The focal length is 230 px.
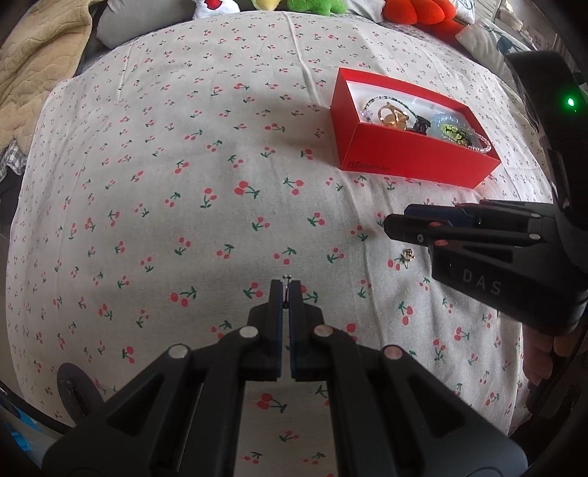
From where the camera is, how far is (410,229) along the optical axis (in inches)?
5.04

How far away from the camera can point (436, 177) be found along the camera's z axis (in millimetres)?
187

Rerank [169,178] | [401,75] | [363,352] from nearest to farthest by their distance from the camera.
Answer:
[363,352]
[169,178]
[401,75]

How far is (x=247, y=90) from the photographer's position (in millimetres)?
219

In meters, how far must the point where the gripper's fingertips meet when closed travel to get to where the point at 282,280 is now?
0.015

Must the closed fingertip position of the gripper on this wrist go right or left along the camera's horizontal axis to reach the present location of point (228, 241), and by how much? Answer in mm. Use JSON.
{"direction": "left", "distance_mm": 38}

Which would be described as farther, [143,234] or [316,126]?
[316,126]

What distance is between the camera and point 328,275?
14.9cm

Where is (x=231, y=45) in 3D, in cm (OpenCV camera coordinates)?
(-8.2, -28.9, 25.6)

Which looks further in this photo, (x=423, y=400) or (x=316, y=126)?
(x=316, y=126)

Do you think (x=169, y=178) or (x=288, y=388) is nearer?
(x=288, y=388)

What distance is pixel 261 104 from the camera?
212mm

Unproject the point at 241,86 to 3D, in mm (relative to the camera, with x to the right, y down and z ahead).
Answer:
(-50, -168, 221)

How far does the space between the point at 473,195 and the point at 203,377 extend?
11.40 inches

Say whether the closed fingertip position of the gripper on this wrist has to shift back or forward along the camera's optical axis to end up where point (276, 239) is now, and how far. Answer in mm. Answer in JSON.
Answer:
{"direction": "forward", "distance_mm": 25}

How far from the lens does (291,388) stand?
0.380 feet

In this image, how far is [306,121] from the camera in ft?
0.676

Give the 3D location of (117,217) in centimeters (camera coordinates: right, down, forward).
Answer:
(-14.4, -1.2, 15.7)

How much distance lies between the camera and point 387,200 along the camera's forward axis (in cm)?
18.0

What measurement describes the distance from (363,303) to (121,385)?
0.191 meters

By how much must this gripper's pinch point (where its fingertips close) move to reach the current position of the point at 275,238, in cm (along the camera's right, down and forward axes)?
(-0.6, -3.0, 2.6)

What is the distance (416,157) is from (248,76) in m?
0.214

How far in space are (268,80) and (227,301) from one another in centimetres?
24.9

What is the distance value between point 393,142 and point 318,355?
0.522ft

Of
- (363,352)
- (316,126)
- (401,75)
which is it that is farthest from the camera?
(401,75)

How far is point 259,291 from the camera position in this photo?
0.467ft

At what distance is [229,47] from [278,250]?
32.4cm
